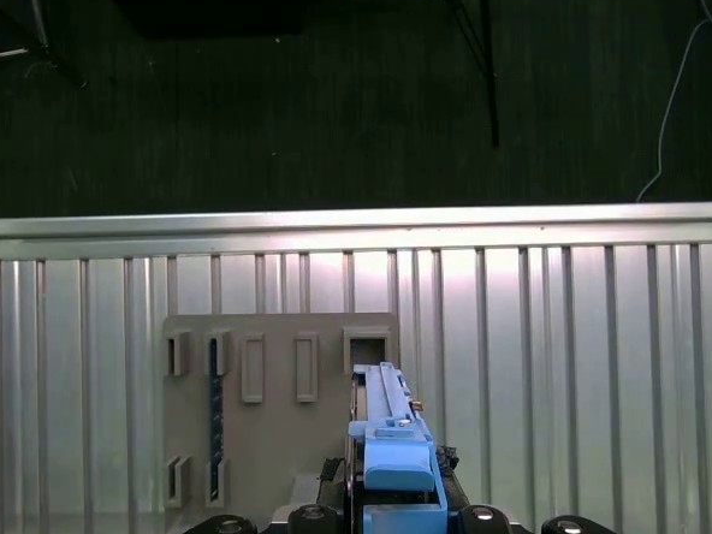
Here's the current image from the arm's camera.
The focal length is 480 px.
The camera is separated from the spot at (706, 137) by 1.28 m.
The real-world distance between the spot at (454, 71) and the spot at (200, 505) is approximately 1.19 m.
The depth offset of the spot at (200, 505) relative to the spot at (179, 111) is -0.85 m.
